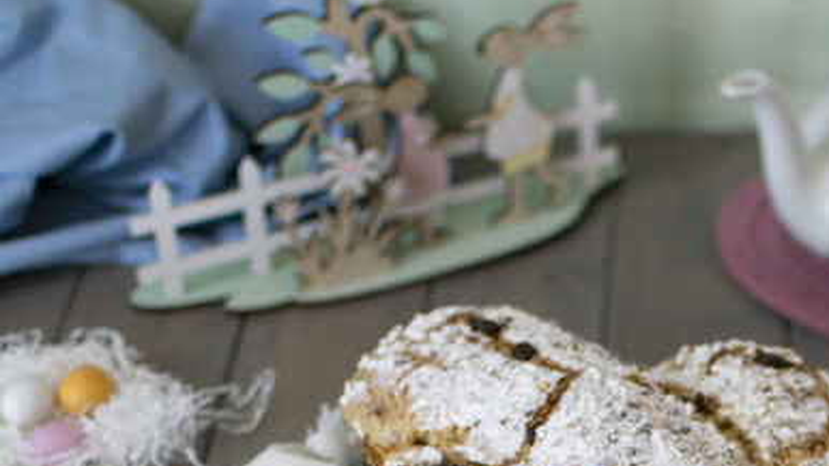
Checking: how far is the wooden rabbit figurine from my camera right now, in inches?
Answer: 48.9
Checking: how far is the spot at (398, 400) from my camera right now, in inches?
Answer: 39.7
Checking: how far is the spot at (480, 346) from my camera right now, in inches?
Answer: 40.1
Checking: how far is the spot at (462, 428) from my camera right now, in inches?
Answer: 38.8
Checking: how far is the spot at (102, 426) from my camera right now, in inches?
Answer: 44.4
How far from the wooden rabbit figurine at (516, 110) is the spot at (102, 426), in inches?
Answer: 10.1
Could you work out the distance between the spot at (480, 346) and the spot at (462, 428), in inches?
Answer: 1.9
